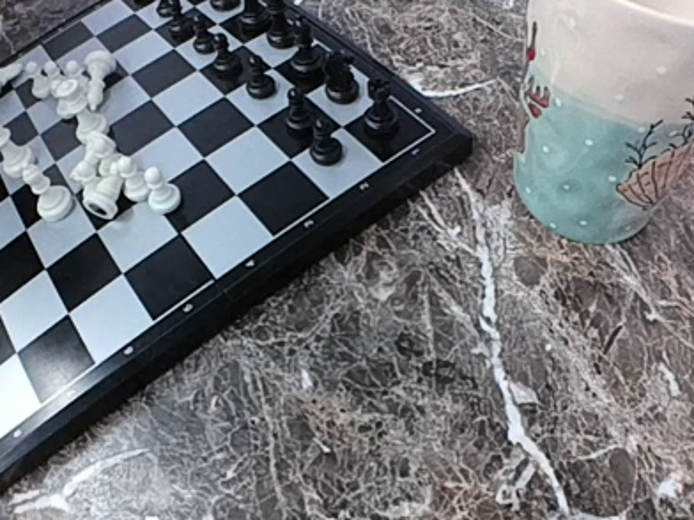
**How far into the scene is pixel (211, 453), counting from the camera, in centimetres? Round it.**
24 centimetres

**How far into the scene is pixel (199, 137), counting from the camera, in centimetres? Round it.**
31 centimetres

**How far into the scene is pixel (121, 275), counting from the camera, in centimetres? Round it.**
27 centimetres

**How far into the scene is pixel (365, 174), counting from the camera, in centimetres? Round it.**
28 centimetres

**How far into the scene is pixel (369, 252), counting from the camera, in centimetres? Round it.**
28 centimetres

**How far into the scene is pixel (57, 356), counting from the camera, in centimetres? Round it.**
25 centimetres

